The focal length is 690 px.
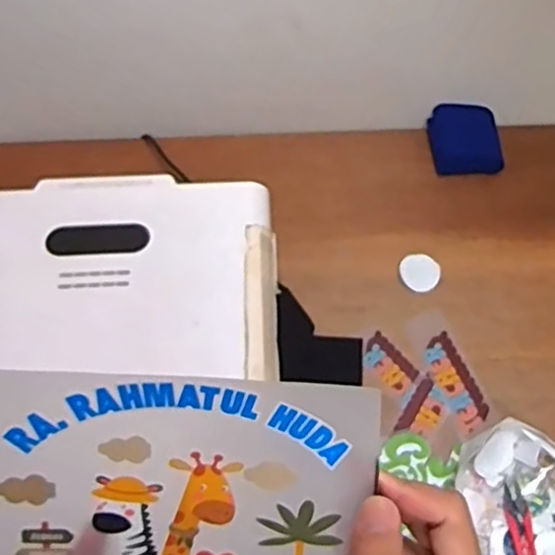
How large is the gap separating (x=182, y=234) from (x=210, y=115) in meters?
0.385

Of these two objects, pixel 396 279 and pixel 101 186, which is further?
pixel 396 279

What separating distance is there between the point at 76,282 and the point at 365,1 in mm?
601

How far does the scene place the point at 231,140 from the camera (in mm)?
1177

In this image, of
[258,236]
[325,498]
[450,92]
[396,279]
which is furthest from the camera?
[450,92]

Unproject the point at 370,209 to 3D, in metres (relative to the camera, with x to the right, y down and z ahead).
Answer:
(0.150, -0.109, 1.105)

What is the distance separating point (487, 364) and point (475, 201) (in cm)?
29.4

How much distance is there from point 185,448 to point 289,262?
0.747 metres

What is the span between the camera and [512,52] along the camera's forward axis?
107.0 centimetres

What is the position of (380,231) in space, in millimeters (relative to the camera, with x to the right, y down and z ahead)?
(162, -71, 1080)

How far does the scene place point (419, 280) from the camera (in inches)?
39.77

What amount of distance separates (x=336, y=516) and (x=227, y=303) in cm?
50.6

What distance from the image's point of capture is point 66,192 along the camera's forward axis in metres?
0.889

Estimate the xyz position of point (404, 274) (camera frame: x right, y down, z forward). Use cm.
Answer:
(19.0, -0.5, 101.7)

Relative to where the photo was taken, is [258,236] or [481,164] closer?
[258,236]

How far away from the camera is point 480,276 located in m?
1.015

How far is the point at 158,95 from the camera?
1.140 metres

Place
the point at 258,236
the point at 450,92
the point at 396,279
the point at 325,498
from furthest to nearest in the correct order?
the point at 450,92, the point at 396,279, the point at 258,236, the point at 325,498

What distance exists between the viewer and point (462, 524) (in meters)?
0.286

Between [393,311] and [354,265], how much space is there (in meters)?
0.097

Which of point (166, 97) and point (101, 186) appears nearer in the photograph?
point (101, 186)

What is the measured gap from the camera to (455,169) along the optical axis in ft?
3.683

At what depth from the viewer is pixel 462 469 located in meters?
0.844
